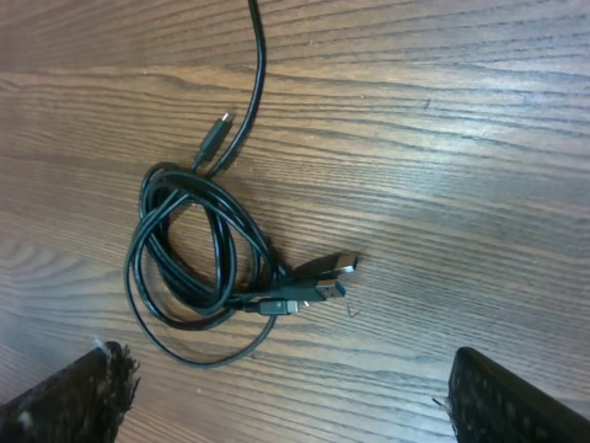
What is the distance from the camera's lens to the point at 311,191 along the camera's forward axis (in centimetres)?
25.3

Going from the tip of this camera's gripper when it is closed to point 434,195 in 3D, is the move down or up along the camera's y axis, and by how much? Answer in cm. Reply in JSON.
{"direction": "up", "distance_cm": 4.9}

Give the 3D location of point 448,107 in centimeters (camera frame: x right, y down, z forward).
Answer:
(8.2, -6.1, 21.2)

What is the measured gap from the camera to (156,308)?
312 millimetres

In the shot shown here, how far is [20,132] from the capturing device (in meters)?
0.37

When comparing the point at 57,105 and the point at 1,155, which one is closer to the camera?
the point at 57,105

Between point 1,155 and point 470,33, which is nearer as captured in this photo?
point 470,33

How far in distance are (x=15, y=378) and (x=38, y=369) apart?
4.8cm

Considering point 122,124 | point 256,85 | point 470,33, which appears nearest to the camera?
point 470,33

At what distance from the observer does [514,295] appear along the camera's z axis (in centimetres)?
21.0

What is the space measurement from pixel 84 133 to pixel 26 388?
28.9 centimetres

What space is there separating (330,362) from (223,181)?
0.468 ft

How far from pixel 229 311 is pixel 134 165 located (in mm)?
138

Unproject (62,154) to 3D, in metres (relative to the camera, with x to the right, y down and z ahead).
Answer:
(-0.206, -0.059, 0.351)

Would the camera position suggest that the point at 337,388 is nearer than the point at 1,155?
Yes

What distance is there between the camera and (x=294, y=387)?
0.28 metres

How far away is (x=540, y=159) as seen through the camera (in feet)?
0.65

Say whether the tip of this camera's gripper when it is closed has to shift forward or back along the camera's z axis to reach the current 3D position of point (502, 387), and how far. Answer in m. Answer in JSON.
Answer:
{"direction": "back", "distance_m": 0.022}

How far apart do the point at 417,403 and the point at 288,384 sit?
8.8cm

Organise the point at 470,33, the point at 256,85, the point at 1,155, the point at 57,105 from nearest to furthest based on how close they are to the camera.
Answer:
the point at 470,33 → the point at 256,85 → the point at 57,105 → the point at 1,155

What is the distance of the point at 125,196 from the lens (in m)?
0.32

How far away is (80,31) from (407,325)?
33.6 cm

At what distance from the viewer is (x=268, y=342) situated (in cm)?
28.2

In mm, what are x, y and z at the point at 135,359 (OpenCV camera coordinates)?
(-138, 120, 345)

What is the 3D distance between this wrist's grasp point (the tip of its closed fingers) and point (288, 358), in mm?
191

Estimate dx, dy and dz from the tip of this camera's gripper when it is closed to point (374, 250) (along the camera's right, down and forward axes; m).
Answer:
(0.048, -0.017, 0.145)

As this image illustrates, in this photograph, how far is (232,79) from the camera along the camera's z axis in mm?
267
